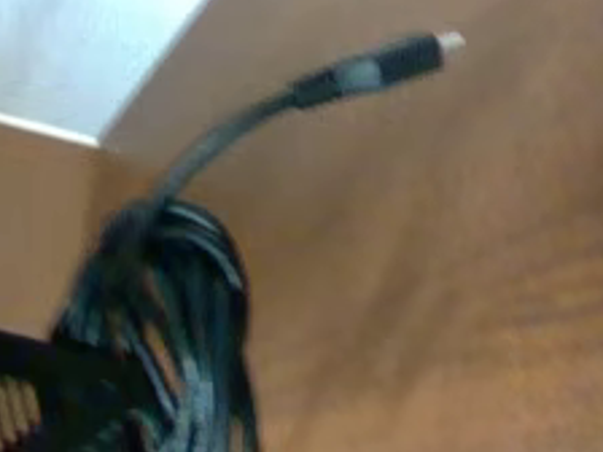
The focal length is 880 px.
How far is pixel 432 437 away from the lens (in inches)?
15.20

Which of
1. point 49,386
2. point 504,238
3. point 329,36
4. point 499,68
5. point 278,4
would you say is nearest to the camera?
point 49,386

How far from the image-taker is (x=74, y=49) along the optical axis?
936 millimetres

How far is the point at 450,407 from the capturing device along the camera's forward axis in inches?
14.92

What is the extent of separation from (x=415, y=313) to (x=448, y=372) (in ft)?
0.136

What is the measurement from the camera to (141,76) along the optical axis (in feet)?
3.208

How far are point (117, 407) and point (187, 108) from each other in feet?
1.812

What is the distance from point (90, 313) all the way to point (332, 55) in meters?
0.322

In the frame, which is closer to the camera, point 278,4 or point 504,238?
point 504,238

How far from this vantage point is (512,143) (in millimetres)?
384

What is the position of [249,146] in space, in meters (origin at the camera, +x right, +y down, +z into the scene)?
(-0.038, -0.058, 0.662)

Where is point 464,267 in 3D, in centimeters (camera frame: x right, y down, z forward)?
(7.4, 1.9, 39.5)

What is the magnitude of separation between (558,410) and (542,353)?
0.025m

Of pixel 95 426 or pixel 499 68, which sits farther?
pixel 499 68

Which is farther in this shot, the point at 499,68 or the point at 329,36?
the point at 329,36

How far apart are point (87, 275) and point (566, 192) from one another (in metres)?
0.187

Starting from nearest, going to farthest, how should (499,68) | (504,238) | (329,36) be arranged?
(504,238), (499,68), (329,36)

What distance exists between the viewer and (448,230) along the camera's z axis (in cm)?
41.3

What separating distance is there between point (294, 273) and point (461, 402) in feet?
0.645

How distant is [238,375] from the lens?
0.249 meters

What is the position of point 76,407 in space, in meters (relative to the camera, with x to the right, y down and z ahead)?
(-0.075, 0.061, 0.290)

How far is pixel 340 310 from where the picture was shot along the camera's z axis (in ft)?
1.592

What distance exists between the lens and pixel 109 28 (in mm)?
902
